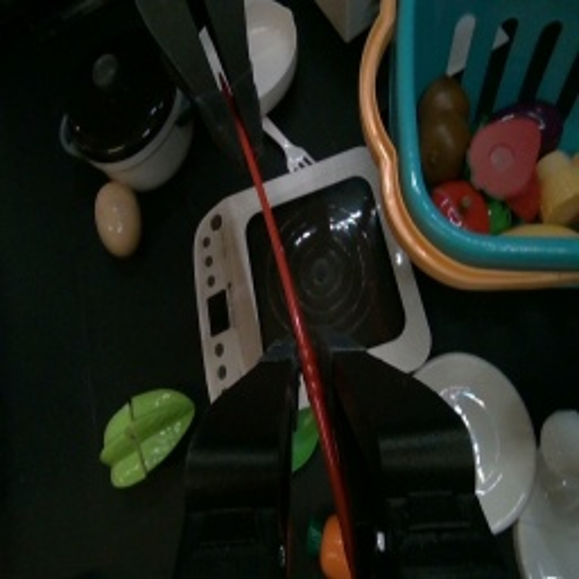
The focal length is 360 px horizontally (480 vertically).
Seen from the camera, pixel <206, 399> lies at a depth of 298 millimetres.
In this image, pixel <491, 367> is behind pixel <555, 261> by roughly 89 millimetres.
The camera is separated from pixel <73, 405> by 321 millimetres.
Pixel <202, 399> appears at a camera distance of 299 millimetres.
The photo places pixel <331, 256> at a depth of 297 millimetres.
Looking through the camera, pixel <503, 390> is about 259 millimetres away.
Taking depth into account, pixel <331, 256> and pixel <206, 399> are 137 millimetres apart.
